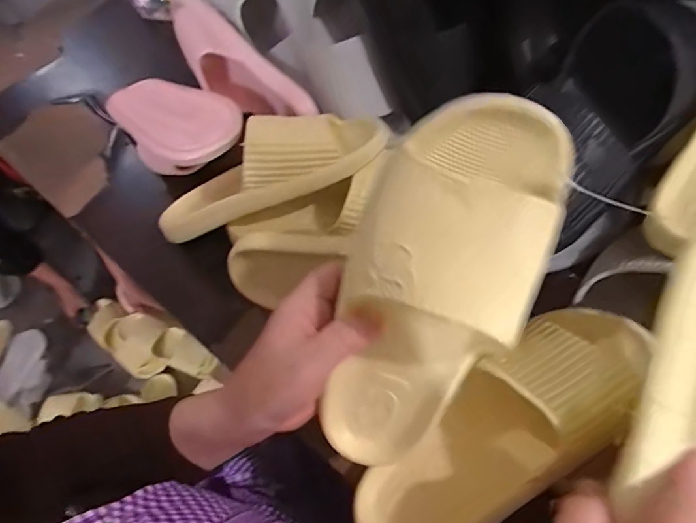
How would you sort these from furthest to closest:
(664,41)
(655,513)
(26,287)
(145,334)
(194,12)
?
(26,287)
(145,334)
(194,12)
(664,41)
(655,513)

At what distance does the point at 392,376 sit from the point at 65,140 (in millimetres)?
555

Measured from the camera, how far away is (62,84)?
62.8 centimetres

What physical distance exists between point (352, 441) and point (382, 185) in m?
0.175

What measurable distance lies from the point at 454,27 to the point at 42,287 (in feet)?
4.666

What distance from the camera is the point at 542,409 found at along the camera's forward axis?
0.288 m

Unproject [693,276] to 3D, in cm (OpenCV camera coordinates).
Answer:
(17.9, 0.8, 22.8)

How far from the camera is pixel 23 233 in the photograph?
4.372ft

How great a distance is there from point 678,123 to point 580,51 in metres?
0.101

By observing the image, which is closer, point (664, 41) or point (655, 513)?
point (655, 513)

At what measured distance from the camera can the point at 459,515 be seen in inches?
12.10

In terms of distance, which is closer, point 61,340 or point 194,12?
point 194,12

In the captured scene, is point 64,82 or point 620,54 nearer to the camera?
point 620,54

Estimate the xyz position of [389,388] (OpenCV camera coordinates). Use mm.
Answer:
(27, 84, 291)

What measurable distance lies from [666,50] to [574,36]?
0.068 m

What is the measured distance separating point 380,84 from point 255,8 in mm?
180

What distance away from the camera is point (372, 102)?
0.477 m

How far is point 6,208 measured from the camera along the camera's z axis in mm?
1288

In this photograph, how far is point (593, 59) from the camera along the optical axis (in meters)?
0.366

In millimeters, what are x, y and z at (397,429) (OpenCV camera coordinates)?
(34, 115, 300)

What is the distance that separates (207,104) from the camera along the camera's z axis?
1.593ft

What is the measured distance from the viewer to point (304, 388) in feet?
0.851

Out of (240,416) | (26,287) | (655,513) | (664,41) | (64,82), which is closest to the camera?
(655,513)
